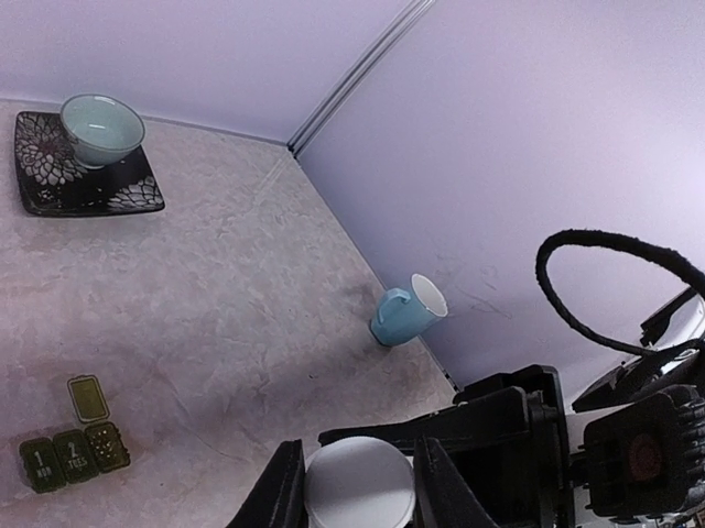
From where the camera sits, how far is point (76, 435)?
228mm

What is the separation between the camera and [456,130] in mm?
739

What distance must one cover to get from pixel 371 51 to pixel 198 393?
2.582 ft

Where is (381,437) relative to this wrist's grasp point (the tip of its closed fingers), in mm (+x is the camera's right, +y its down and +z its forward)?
(9, 12, 38)

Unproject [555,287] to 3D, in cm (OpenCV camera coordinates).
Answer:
(37.4, 4.3, 65.6)

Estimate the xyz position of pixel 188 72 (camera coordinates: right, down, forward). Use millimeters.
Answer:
(-293, -342, 591)

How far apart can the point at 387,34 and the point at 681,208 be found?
709 millimetres

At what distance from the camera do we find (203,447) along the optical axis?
322 millimetres

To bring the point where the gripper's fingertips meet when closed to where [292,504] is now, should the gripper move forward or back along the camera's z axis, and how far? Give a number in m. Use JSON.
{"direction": "back", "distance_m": 0.022}

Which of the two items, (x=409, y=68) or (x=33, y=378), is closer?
(x=33, y=378)

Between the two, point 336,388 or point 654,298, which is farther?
point 654,298

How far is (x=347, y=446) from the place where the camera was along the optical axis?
0.288 feet

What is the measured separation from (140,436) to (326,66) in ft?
2.550

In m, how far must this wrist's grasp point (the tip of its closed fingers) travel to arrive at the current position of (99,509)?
0.276

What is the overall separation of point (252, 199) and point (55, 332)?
0.419 meters

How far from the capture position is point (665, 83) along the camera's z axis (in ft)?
1.610

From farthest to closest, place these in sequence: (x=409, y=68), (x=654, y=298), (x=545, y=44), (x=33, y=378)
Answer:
(x=409, y=68)
(x=545, y=44)
(x=654, y=298)
(x=33, y=378)

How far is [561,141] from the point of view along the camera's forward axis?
0.625 metres

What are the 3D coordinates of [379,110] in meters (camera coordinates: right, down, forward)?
(0.058, -0.348, 0.832)

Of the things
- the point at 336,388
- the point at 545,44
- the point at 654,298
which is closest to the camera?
the point at 336,388

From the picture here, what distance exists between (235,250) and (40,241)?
27.3cm

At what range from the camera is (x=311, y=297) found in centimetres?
58.7

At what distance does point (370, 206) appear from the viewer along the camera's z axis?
0.864 m

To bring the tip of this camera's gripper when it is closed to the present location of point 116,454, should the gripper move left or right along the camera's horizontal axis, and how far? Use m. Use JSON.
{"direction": "left", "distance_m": 0.190}

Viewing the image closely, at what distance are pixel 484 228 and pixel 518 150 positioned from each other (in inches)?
6.59

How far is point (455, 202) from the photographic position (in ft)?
2.478

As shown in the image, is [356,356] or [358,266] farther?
[358,266]
